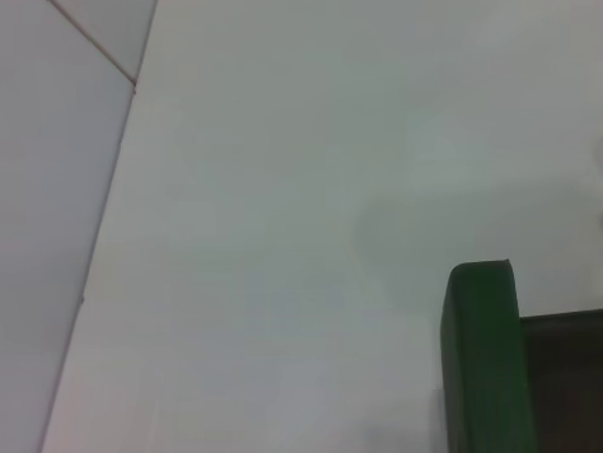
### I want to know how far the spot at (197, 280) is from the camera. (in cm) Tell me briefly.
37.4 cm from the camera.

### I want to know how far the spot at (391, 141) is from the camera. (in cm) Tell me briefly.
36.6 cm from the camera.

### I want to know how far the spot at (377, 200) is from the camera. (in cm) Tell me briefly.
35.3 cm from the camera.

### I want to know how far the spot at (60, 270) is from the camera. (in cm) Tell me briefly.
38.5 cm from the camera.

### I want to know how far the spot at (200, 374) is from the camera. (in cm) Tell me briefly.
34.9 cm from the camera.

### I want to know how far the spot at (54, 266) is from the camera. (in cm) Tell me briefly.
38.1 cm from the camera.

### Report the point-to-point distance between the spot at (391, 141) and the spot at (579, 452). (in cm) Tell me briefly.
approx 16.4 cm

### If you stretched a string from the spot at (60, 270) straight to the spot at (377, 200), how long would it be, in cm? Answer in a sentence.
It's about 15.9 cm.

